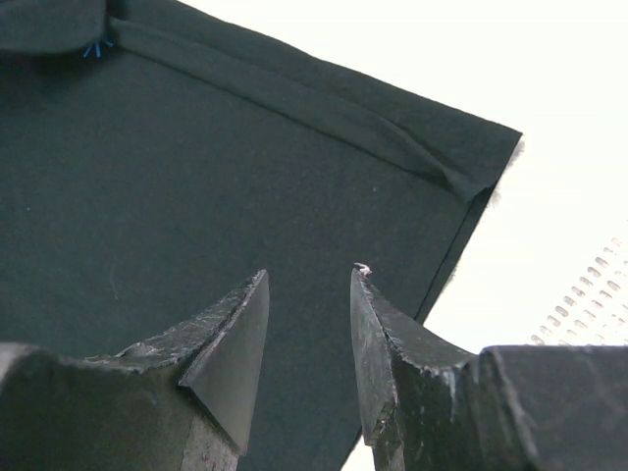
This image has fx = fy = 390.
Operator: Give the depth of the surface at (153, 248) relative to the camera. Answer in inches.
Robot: 14.8 inches
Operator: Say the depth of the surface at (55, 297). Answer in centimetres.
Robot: 39.2 centimetres
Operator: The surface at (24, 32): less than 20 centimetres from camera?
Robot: no
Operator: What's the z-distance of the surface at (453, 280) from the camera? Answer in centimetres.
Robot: 31.4 centimetres
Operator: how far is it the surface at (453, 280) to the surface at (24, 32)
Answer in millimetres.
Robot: 499 millimetres
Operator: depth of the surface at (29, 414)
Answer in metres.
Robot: 0.035 metres
